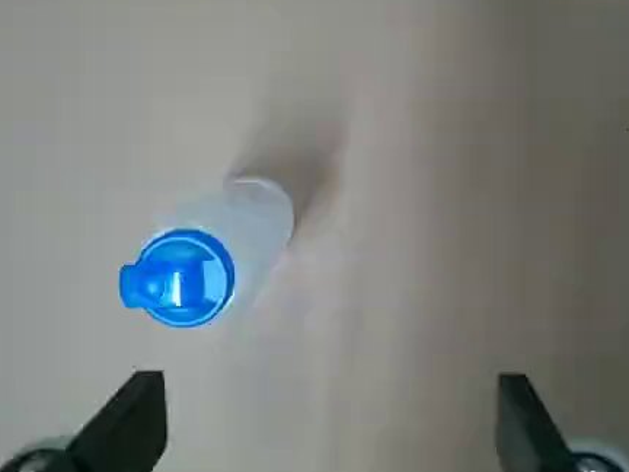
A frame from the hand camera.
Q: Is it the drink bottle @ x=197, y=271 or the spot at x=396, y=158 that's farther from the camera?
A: The spot at x=396, y=158.
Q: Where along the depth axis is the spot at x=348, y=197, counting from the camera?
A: 59.4 cm.
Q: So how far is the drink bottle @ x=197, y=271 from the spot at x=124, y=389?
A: 23.2 cm.
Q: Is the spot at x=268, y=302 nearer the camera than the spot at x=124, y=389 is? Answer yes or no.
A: No.
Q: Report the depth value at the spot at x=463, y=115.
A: 56.9 cm.
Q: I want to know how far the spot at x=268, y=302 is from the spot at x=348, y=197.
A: 14.3 cm.
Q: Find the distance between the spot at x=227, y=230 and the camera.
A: 40.3 cm.
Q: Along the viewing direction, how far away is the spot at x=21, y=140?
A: 60.8 cm.
